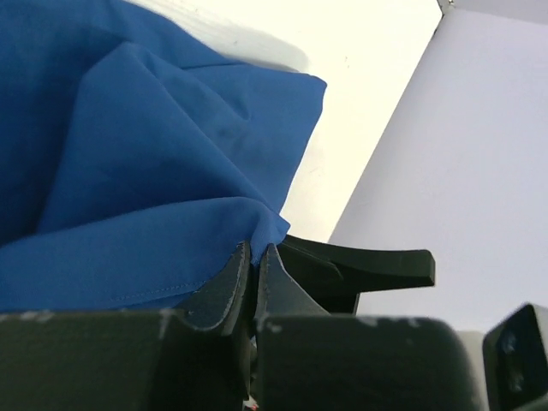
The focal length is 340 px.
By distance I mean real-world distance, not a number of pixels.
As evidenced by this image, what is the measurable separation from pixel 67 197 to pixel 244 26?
0.22m

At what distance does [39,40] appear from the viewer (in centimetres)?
20.4

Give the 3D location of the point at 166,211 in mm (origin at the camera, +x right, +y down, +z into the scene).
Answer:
(-55, 1, 176)

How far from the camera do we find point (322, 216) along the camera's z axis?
0.70 m

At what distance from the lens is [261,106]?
1.017 ft

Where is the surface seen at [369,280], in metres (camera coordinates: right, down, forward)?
(0.059, 0.043, 0.204)

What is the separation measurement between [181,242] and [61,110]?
0.457 ft

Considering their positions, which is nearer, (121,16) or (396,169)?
(121,16)

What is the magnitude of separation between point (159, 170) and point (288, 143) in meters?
0.19

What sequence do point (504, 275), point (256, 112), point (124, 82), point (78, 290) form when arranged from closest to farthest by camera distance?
point (78, 290)
point (124, 82)
point (256, 112)
point (504, 275)

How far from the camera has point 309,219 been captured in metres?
0.66

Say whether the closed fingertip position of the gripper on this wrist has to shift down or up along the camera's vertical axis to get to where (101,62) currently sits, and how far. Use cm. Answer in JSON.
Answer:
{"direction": "up", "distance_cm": 10.5}

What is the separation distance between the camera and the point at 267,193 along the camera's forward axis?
1.288ft

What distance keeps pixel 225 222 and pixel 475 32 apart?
0.76 m

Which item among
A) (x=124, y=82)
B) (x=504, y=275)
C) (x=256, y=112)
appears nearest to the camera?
(x=124, y=82)

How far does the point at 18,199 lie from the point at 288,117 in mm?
243

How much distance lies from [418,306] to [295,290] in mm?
783

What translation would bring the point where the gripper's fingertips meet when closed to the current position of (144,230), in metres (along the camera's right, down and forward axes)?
(-0.062, -0.006, 0.025)

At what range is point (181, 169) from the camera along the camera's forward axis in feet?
0.67

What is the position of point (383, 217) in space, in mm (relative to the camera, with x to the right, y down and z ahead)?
(266, 18, 806)

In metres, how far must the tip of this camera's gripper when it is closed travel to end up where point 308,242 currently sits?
0.07

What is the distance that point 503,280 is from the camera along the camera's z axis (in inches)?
26.35

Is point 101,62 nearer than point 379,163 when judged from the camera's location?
Yes

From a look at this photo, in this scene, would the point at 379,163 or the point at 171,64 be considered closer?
the point at 171,64

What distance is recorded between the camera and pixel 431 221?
74.2cm

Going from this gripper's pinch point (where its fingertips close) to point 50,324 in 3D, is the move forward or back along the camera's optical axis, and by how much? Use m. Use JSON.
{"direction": "back", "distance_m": 0.117}

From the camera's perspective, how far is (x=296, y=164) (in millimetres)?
410
